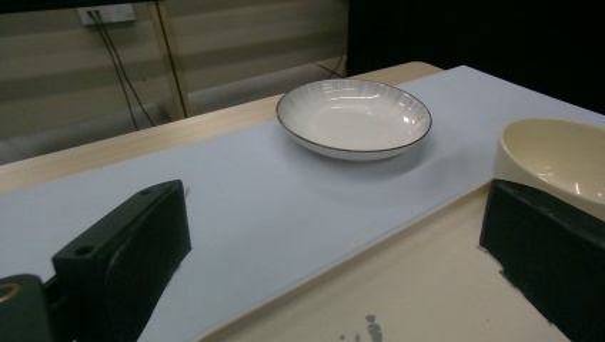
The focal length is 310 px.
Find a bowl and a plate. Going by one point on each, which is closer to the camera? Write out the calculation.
Bowl: pixel (557, 153), depth: about 28.7 cm
Plate: pixel (354, 117), depth: about 40.1 cm
Comparison: 28.7 < 40.1
Closer to the camera: bowl
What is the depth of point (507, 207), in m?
0.08
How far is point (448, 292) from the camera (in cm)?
21.5
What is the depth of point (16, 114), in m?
1.09
